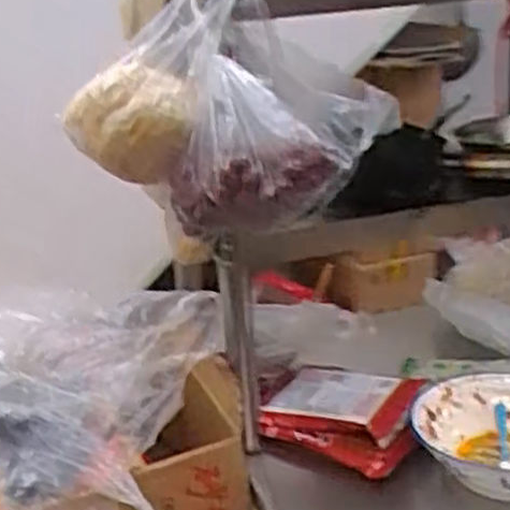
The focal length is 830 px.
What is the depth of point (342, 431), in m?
1.09
